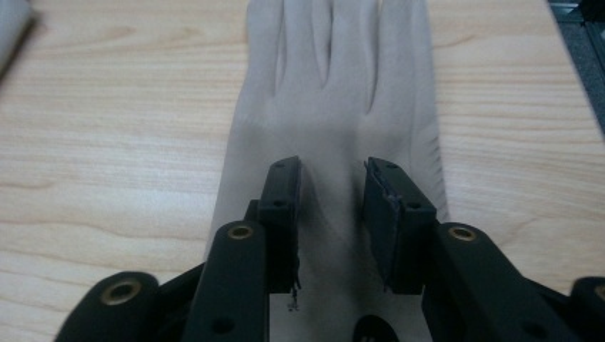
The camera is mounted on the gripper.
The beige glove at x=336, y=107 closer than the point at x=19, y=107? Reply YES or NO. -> YES
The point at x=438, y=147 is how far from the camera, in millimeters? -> 116
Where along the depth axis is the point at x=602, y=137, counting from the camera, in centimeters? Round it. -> 13
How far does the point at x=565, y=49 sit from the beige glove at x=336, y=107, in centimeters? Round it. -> 12
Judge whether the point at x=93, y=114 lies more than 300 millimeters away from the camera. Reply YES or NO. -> NO
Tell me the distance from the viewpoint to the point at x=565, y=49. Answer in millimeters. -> 151
